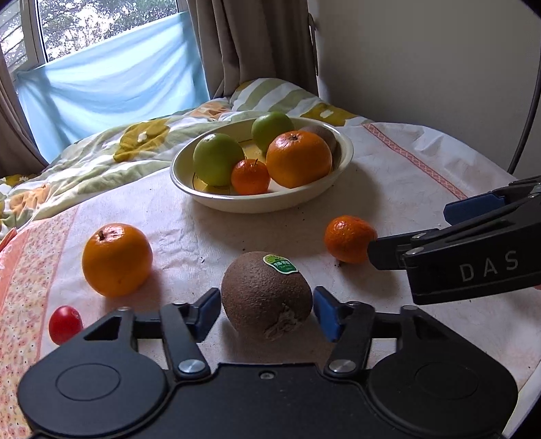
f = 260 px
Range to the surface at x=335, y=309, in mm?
About 98 mm.
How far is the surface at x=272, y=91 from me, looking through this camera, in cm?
About 100 cm.
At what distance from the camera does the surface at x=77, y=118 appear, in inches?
About 43 in.
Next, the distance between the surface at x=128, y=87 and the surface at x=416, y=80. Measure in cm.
About 142 cm.
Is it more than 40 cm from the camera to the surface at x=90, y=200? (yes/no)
No.
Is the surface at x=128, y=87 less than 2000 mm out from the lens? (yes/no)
Yes.
